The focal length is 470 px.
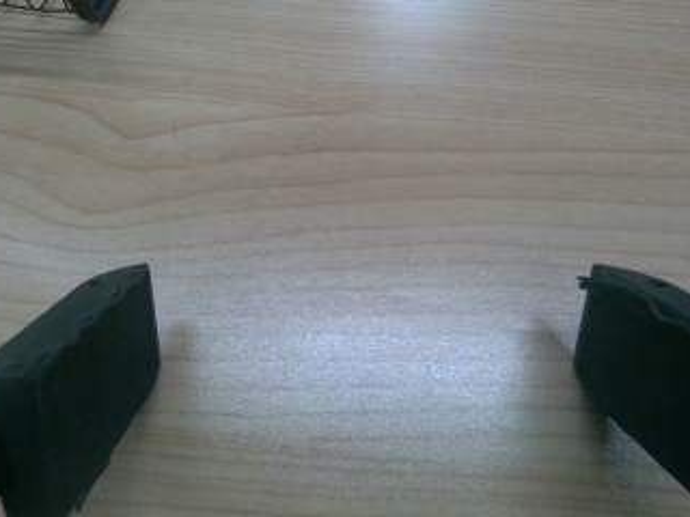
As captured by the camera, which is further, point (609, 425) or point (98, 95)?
point (98, 95)

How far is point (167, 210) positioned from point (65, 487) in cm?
7.4

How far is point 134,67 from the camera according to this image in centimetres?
14.2

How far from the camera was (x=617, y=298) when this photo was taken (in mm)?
78

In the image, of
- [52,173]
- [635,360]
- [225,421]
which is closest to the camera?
[635,360]

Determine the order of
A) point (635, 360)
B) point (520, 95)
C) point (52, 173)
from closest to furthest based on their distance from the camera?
point (635, 360) < point (52, 173) < point (520, 95)

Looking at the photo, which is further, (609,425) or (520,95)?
(520,95)

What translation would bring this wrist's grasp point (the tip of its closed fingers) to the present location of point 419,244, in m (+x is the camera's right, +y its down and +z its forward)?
(0.015, -0.010, 0.005)

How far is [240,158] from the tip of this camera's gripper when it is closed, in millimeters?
49

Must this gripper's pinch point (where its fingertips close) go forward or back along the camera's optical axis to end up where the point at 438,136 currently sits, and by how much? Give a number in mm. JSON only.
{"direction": "forward", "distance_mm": 21}

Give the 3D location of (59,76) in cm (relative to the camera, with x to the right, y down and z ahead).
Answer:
(-8.8, -5.6, 13.9)

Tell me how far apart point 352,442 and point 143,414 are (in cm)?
4.4

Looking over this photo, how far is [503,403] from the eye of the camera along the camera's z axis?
0.330ft

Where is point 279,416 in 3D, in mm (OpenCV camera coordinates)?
(-14, 33, 97)

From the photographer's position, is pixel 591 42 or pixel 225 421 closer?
pixel 225 421

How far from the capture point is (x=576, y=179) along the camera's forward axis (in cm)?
12.9

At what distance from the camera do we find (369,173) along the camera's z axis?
0.417ft

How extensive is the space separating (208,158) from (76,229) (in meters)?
0.038

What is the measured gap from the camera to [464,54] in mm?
150

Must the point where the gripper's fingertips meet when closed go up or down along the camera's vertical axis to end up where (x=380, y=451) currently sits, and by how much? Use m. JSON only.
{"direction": "down", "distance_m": 0.033}

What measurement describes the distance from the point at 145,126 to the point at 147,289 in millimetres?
71

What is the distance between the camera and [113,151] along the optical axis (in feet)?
0.415

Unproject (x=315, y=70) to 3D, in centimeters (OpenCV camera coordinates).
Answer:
(-0.9, -5.8, 14.4)

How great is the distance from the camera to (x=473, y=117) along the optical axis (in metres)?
0.138

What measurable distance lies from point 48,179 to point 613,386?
0.453 feet

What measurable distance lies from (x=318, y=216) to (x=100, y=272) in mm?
55

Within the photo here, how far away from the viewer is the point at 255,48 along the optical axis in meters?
0.148
